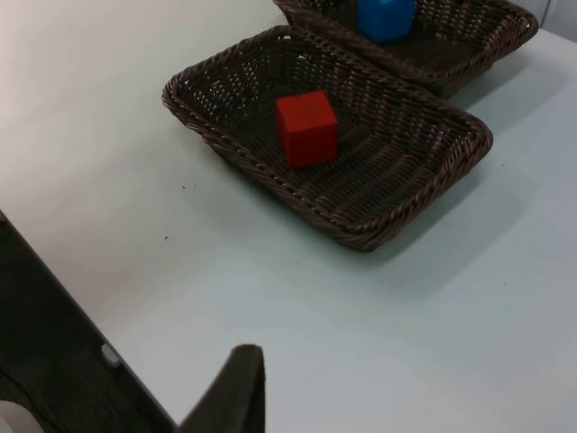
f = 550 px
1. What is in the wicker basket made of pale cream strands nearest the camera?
The nearest basket is dark brown rather than pale cream, and it holds a red block.
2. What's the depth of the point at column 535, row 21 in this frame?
61.6 cm
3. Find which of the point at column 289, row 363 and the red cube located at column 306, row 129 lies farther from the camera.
the red cube located at column 306, row 129
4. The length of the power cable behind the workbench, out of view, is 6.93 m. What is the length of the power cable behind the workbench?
The power cable behind the workbench is 6.93 m long.
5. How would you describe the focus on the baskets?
Fairly sharp
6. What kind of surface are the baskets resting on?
They are resting on a smooth, white tabletop.
